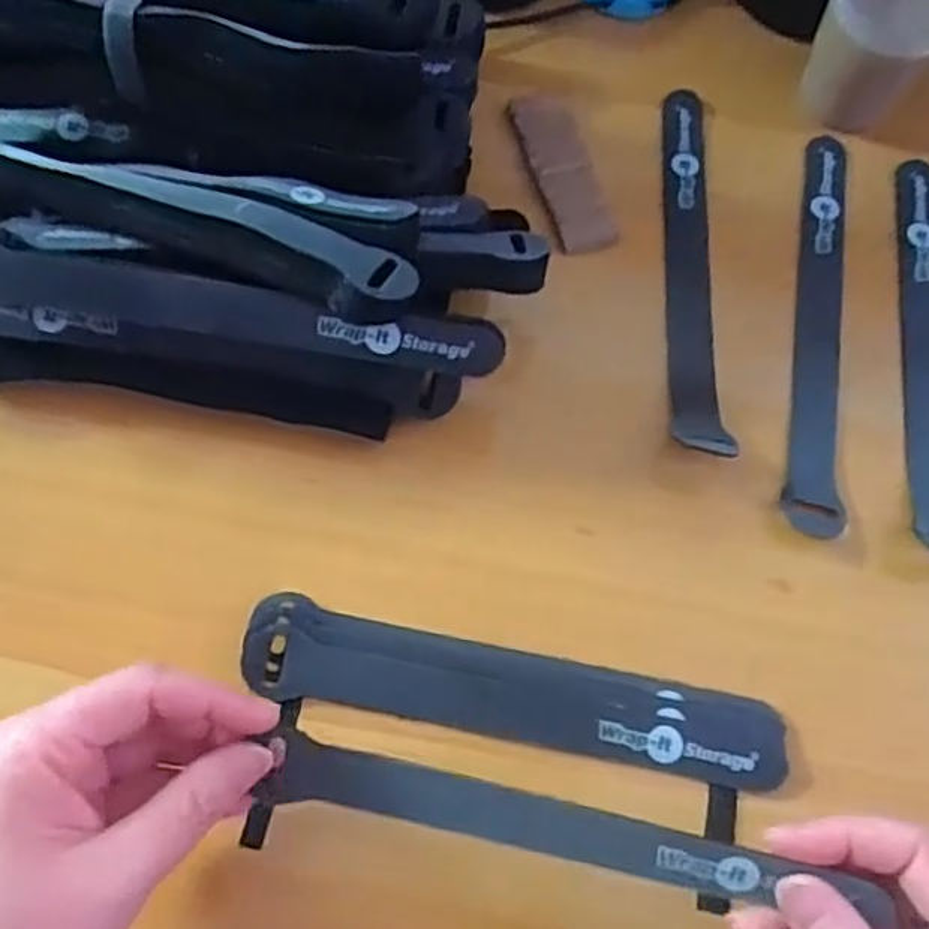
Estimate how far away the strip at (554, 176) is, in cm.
40.1
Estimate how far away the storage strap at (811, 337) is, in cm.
36.8
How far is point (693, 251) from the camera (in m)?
0.365
